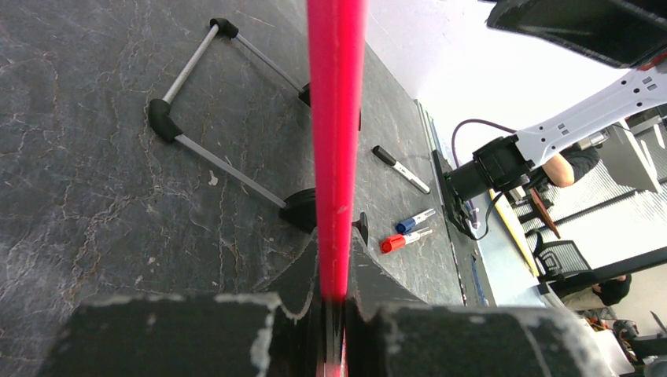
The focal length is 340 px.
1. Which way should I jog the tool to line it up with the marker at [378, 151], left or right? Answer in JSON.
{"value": "right"}
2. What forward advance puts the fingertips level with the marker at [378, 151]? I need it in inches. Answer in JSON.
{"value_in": 9.3}
